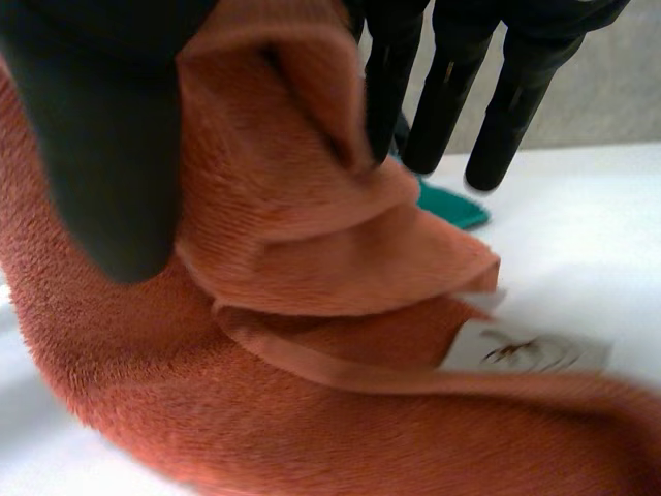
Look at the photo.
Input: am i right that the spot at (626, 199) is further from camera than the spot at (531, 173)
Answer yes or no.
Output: no
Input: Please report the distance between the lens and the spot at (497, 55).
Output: 23.5 inches
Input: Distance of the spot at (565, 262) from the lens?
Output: 11.5 inches
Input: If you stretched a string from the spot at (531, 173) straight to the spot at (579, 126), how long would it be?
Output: 5.0 inches
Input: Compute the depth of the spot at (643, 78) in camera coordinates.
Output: 19.0 inches
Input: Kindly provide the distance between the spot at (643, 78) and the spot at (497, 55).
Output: 7.4 inches
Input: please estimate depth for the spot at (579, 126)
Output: 21.6 inches
